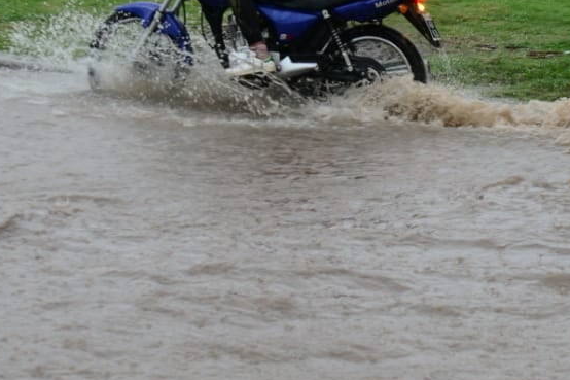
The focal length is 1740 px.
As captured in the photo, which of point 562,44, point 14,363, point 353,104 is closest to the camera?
point 14,363

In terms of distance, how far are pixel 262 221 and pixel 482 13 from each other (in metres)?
6.61

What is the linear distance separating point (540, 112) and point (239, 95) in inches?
67.4

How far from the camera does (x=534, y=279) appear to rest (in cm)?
608

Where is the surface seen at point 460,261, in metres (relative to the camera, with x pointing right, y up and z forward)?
(0.64, -0.26, 6.33)

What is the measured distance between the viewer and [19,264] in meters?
6.13

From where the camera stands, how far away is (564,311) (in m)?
5.70

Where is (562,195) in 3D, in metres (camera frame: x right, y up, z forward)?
(1.21, -0.02, 7.51)

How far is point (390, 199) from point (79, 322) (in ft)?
7.42

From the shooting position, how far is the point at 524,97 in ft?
32.8

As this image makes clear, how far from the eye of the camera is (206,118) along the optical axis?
9446 millimetres

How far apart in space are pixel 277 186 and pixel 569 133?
6.44 feet

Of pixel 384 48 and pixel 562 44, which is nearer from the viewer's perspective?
pixel 384 48

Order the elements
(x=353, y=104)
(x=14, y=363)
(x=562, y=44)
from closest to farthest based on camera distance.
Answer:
(x=14, y=363)
(x=353, y=104)
(x=562, y=44)

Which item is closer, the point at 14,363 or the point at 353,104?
the point at 14,363

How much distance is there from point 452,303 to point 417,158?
8.62 ft

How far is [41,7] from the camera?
1307 cm

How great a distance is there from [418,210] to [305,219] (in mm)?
509

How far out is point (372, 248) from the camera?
650 cm

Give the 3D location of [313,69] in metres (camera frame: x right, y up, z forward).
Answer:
(0.15, 0.65, 9.43)

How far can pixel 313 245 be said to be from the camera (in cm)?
652

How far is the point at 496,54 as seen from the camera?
11.4 m
